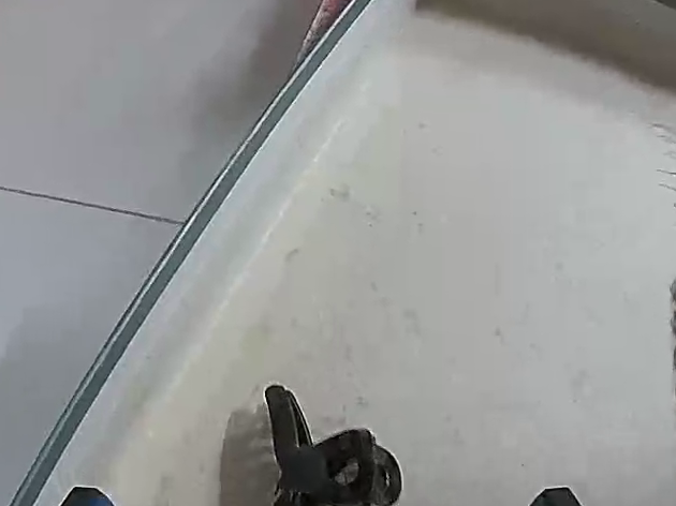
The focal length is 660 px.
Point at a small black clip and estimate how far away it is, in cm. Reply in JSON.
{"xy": [352, 472], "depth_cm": 13.8}
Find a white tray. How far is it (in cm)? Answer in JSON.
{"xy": [453, 240], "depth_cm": 17.8}
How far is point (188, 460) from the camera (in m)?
0.15
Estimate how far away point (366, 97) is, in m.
0.20
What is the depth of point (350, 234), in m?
0.18
